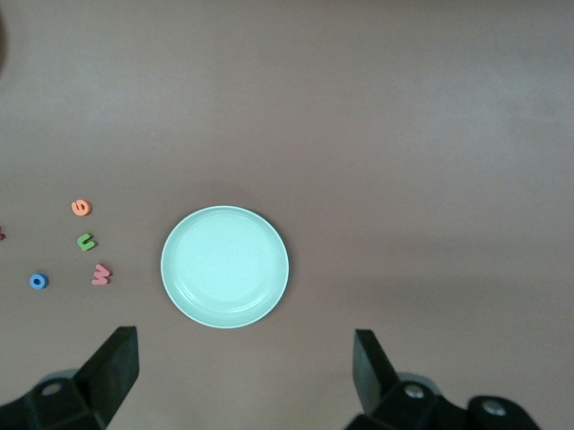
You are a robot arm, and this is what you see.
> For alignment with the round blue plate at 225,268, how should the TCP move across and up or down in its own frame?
6.2cm left and 9.3cm down.
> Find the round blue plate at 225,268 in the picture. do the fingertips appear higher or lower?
Lower.
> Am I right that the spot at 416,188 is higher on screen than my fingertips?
Yes.
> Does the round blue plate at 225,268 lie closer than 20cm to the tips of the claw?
No.
